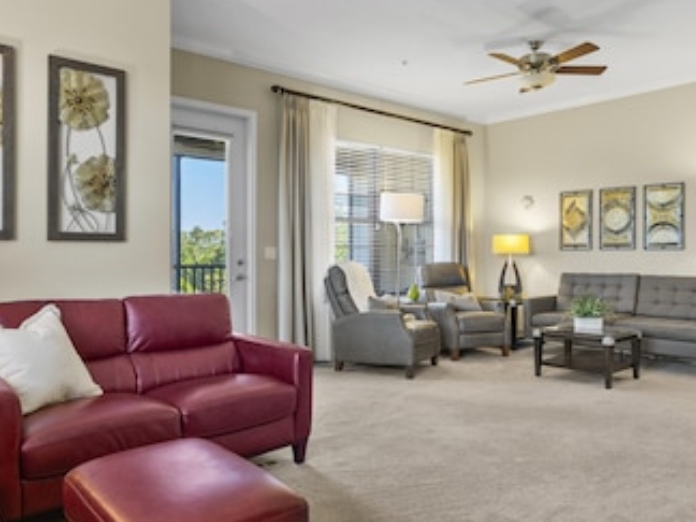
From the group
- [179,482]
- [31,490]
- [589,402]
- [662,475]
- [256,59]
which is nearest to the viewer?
[179,482]

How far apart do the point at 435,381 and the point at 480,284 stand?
2967mm

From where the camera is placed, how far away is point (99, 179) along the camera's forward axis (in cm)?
336

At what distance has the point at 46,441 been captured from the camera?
90.8 inches

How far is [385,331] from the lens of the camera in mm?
5269

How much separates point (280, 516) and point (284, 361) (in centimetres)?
157

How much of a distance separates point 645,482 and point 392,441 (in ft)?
4.32

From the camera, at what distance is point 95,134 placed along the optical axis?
336 centimetres

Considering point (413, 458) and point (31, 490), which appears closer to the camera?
point (31, 490)

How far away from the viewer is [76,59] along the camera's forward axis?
3280 mm

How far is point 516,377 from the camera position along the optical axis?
512cm

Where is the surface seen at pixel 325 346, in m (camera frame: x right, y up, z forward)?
(-0.21, -0.82, 5.84)

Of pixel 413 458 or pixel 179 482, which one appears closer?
pixel 179 482

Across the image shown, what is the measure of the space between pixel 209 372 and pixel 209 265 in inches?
85.2

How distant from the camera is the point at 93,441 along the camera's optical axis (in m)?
2.41

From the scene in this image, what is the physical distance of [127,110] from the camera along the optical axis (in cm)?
348

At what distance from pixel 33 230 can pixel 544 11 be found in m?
3.68

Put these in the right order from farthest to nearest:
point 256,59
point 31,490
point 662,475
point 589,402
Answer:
point 256,59
point 589,402
point 662,475
point 31,490

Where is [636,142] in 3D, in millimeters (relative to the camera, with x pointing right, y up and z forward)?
(3093, 1270, 6309)

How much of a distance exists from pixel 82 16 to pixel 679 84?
554cm

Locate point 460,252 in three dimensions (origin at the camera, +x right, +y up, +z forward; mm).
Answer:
(1397, 116, 7359)

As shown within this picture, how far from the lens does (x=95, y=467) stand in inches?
74.1

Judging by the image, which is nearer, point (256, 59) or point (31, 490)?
point (31, 490)
